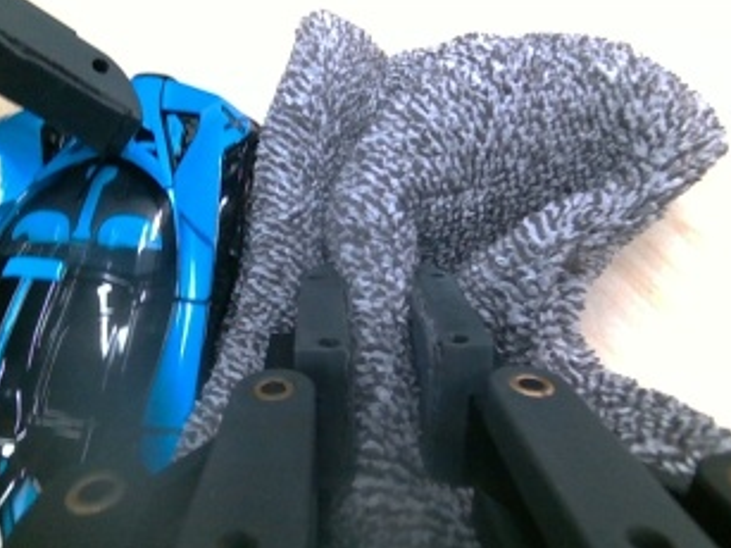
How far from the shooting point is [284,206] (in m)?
0.091

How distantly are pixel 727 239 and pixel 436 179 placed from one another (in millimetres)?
88

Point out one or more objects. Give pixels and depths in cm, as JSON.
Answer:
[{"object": "cloth", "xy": [489, 170], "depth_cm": 8.7}]

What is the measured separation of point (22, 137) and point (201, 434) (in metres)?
0.085

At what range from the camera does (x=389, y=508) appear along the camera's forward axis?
0.229 ft

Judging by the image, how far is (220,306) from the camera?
100mm

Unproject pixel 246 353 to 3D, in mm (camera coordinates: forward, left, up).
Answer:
(85, 20, -13)

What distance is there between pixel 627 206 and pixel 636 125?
14mm

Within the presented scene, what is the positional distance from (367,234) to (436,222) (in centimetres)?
1.3

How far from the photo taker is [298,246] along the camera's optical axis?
0.090 metres

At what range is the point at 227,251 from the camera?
0.103 m

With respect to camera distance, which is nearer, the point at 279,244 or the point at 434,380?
the point at 434,380

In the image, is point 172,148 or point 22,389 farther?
point 172,148

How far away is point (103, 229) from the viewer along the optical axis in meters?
0.104

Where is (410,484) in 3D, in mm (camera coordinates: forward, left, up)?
(72, -6, -29)

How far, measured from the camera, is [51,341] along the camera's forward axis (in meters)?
0.085

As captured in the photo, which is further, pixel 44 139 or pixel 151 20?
pixel 151 20

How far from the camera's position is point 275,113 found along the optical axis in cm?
9.5
